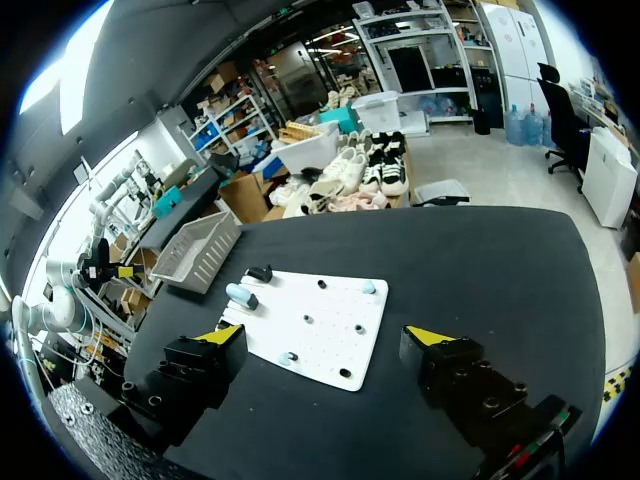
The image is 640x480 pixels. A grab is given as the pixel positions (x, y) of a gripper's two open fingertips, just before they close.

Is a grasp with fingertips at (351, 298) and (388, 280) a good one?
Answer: Yes

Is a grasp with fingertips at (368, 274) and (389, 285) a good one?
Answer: No

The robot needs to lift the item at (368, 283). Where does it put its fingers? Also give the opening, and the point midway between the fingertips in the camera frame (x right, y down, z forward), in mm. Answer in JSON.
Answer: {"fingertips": [[358, 294], [381, 283]], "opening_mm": 37, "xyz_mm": [64, 54, 289]}

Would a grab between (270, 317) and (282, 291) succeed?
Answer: No

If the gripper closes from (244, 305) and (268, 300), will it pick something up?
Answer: No

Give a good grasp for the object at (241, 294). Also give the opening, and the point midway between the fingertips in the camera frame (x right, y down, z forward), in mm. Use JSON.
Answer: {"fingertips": [[240, 310], [251, 289]], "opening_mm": 46, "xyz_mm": [-140, 87, 350]}

